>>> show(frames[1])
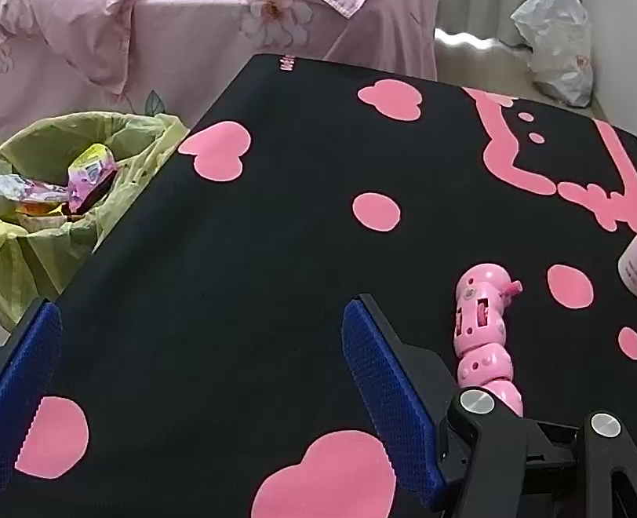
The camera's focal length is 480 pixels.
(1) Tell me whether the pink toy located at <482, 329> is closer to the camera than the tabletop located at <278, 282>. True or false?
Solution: true
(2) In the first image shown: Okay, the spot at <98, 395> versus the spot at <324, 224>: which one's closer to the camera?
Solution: spot at <98, 395>
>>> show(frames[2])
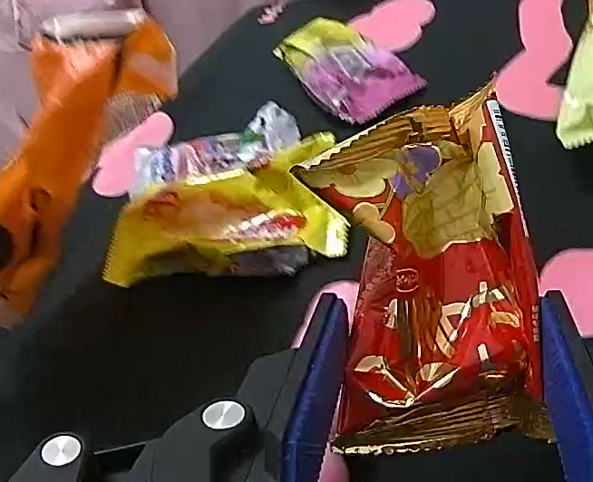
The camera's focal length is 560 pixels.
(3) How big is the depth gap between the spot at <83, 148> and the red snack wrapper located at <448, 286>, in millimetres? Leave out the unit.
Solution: 95
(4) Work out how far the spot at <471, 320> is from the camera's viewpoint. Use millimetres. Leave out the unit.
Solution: 114
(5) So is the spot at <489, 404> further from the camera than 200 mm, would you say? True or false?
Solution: false
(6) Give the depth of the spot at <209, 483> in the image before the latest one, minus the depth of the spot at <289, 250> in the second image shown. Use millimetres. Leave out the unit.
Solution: -43
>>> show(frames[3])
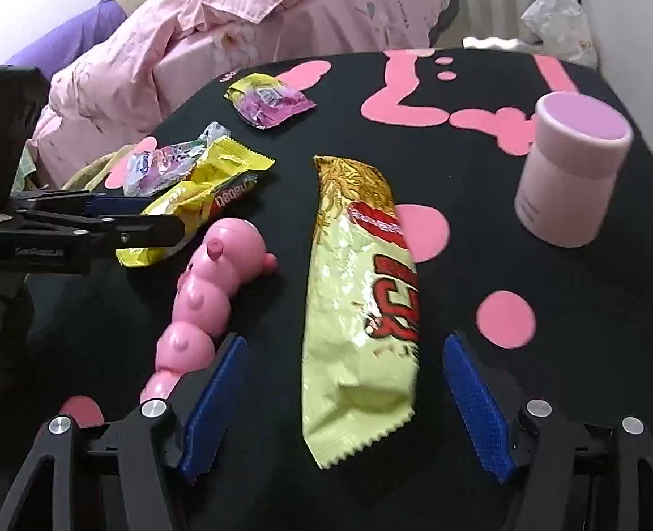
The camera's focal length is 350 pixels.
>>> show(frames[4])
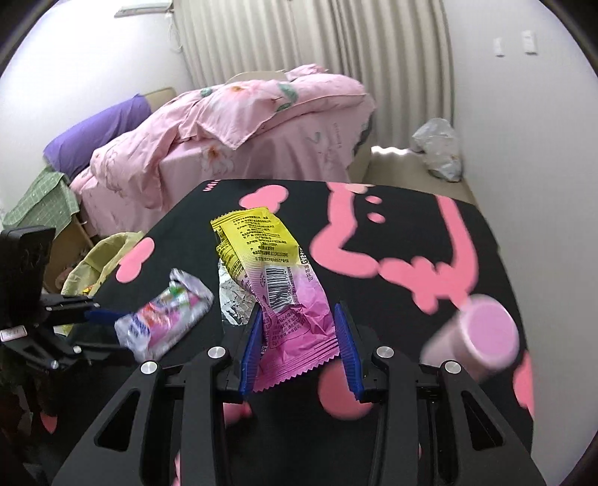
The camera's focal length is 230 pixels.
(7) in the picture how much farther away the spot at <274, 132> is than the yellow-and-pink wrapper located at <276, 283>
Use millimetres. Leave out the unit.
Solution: 288
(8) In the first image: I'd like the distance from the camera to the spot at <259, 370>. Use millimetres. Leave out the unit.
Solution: 268
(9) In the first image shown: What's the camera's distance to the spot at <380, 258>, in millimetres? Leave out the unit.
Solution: 341
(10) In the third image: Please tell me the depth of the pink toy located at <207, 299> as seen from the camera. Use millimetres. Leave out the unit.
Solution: 150
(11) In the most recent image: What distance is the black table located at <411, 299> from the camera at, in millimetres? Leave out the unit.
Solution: 200
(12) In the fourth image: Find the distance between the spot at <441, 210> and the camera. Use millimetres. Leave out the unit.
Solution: 295
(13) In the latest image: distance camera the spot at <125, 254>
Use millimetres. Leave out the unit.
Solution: 293
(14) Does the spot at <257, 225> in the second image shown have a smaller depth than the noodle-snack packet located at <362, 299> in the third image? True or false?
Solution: false
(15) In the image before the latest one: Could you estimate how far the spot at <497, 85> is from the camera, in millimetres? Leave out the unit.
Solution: 268
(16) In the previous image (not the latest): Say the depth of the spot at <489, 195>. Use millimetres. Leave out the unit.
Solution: 186
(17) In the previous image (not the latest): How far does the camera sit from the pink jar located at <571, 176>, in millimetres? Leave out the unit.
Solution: 125
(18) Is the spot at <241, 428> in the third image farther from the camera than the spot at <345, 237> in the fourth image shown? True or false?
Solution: false
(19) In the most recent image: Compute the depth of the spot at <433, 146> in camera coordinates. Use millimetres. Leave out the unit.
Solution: 1287
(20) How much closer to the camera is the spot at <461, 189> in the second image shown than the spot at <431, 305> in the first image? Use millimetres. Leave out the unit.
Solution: 196
